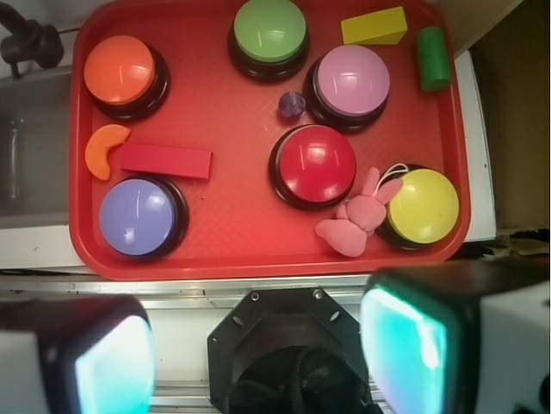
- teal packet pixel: no teal packet in view
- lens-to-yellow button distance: 266 millimetres
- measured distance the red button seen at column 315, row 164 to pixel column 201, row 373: 237 millimetres
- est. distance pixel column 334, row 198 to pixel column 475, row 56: 260 millimetres
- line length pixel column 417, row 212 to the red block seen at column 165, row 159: 248 millimetres
